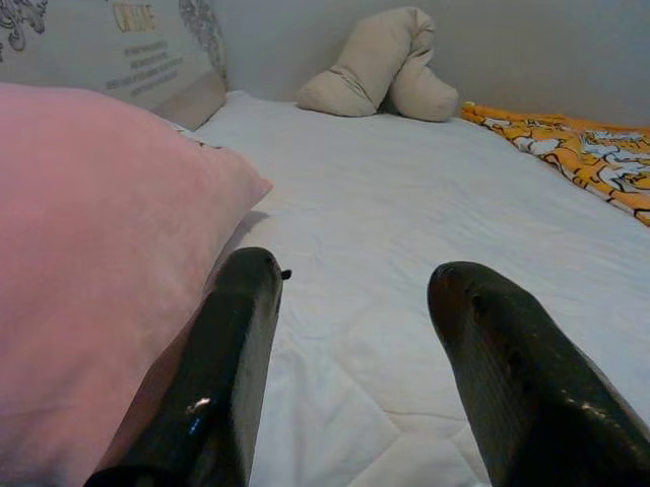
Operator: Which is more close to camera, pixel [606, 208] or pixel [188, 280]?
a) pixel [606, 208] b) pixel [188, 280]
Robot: b
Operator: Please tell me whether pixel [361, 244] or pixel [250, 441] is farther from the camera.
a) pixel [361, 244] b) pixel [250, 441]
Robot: a
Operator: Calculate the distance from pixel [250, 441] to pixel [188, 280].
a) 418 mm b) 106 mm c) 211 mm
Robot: c
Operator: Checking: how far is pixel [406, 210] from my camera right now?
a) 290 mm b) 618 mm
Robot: b
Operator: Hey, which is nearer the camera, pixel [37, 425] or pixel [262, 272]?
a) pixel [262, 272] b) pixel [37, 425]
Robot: a
